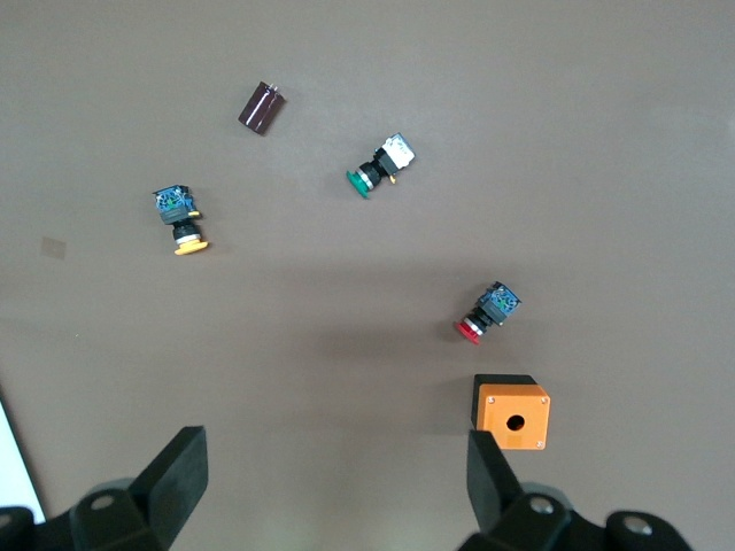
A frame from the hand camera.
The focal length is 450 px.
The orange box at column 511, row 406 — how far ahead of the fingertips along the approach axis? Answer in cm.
35.1

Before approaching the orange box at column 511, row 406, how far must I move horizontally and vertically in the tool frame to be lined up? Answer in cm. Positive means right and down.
18.3, 13.7

